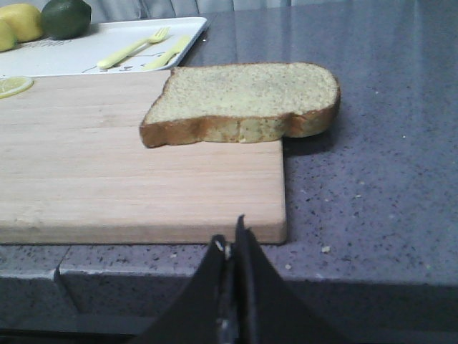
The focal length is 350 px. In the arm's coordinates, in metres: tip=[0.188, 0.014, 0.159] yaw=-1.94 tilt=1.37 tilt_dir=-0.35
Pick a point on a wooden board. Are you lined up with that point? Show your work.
Wooden board: pixel (81, 182)
Going straight down, the gripper lands: below the picture
Error right in the picture ≈ -0.100 m
Error up in the picture ≈ 0.103 m
Picture right, in the arm's axes = (cos(yaw), sin(yaw)) = (cos(-1.94), sin(-1.94)) = (-0.361, -0.933)
Picture up, in the arm's axes = (-sin(yaw), cos(yaw)) = (0.933, -0.361)
Move = error right · picture right + error up · picture up = -0.100 · (-0.361, -0.933) + 0.103 · (0.933, -0.361) = (0.132, 0.056) m
Target = tip + move = (0.188, 0.014) + (0.132, 0.056) = (0.320, 0.070) m
Distance to move = √(0.132² + 0.056²) = 0.143 m
Lined up (within 0.02 m)? 0.143 ≥ 0.02, so no
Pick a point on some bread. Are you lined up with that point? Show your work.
Bread: pixel (247, 102)
Going straight down, the gripper lands: below the picture
Error right in the picture ≈ 0.011 m
Error up in the picture ≈ 0.168 m
Picture right, in the arm's axes = (cos(yaw), sin(yaw)) = (cos(-1.94), sin(-1.94)) = (-0.361, -0.933)
Picture up, in the arm's axes = (-sin(yaw), cos(yaw)) = (0.933, -0.361)
Move = error right · picture right + error up · picture up = 0.011 · (-0.361, -0.933) + 0.168 · (0.933, -0.361) = (0.153, -0.071) m
Target = tip + move = (0.188, 0.014) + (0.153, -0.071) = (0.341, -0.057) m
Distance to move = √(0.153² + (-0.071)²) = 0.169 m
Lined up (within 0.02 m)? 0.169 ≥ 0.02, so no
